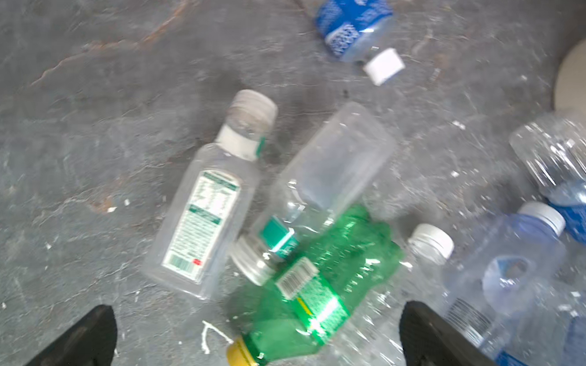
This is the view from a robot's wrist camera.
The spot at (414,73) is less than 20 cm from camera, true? No.
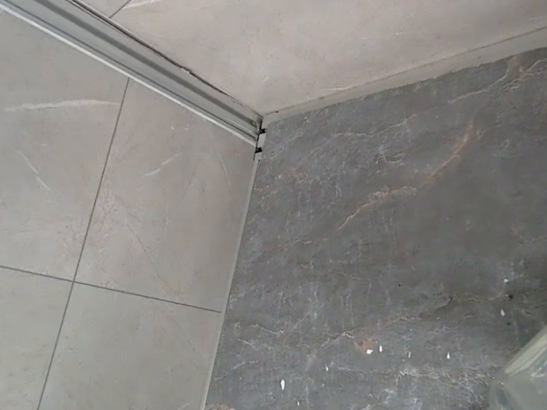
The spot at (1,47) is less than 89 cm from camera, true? Yes.
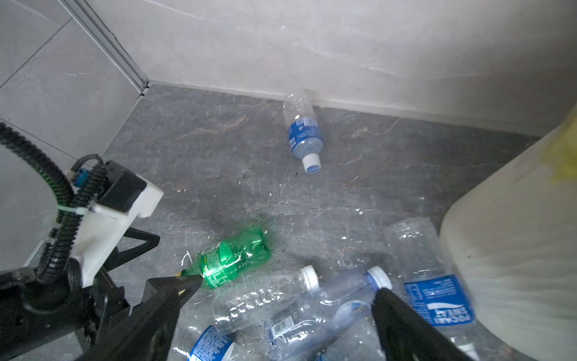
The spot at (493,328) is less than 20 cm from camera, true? No.
